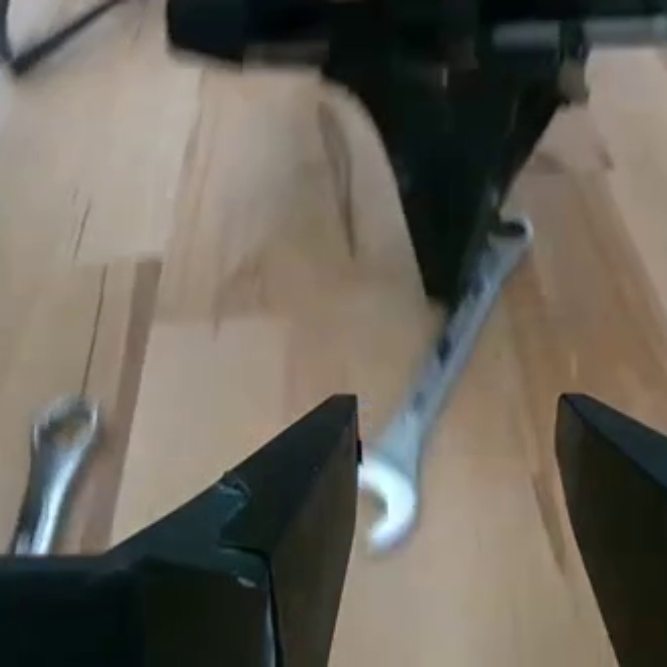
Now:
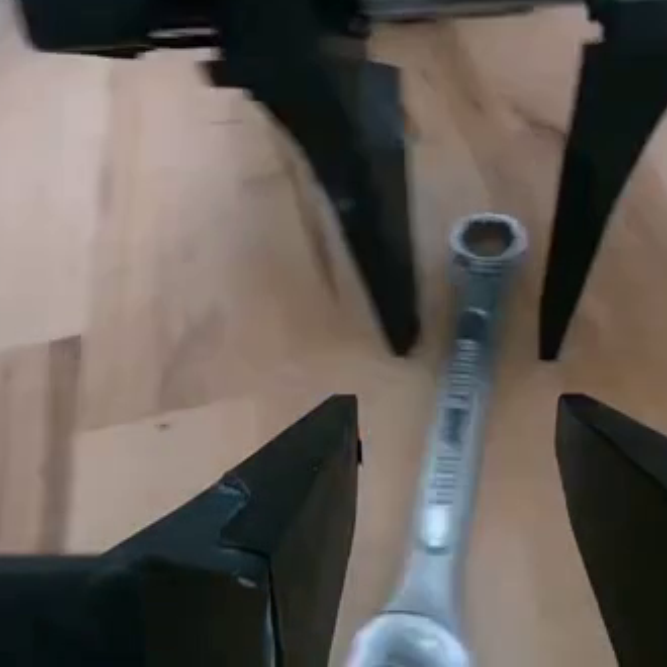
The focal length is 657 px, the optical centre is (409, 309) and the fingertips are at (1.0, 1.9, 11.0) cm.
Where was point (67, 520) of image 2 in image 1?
[138, 390]
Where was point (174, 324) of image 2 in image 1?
[233, 257]
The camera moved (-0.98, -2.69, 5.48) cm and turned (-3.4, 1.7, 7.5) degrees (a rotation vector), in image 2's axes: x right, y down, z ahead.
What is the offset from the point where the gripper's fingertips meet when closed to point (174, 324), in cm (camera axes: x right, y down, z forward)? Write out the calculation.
In image 1: (233, 257)
Lens distortion: small
Without the rotation = (233, 257) rotated by (3.4, -1.7, -7.5) degrees = (203, 242)
Shift in y = 242 − 324 = -82 px
Pixels from centre = 242 − 309 = -67 px
Depth = (focal length × move down − pixels from centre × move ahead) ÷ shift = (657 × (-2.69) − (-67) × 5.48) ÷ (-82) = (-1767.33 − (-367.16)) ÷ (-82) = -1400.17 ÷ (-82) = 17.1 cm
Right of the camera = (x − centre x) × depth ÷ focal length = (174 − 409) × 17.1 ÷ 657 = -6.1 cm
Down from the camera = (y − centre y) × depth ÷ focal length = (324 − 309) × 17.1 ÷ 657 = 0.4 cm
Offset = (right, down, depth) − fingertips = (-6.1, 0.4, 17.1) − (1.0, 1.9, 11.0) = (-7.1, -1.5, 6.1) cm
Would closing now pinch that exact spot? no
